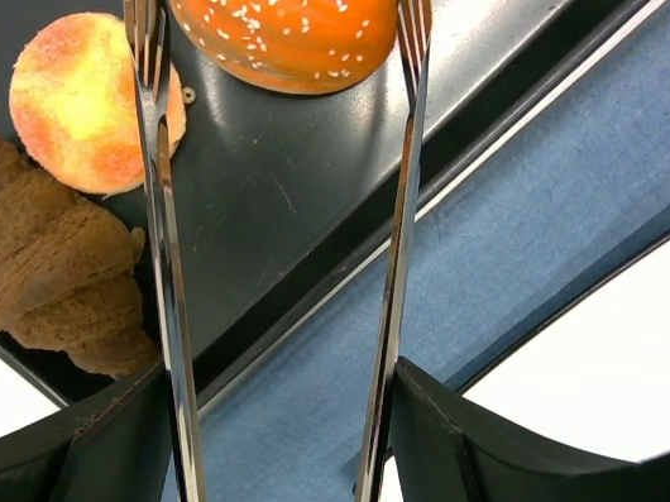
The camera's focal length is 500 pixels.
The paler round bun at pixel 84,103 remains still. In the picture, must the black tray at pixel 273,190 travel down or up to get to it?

Up

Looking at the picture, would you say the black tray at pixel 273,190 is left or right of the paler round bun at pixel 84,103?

Right

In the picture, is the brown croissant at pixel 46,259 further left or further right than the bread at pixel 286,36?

Left

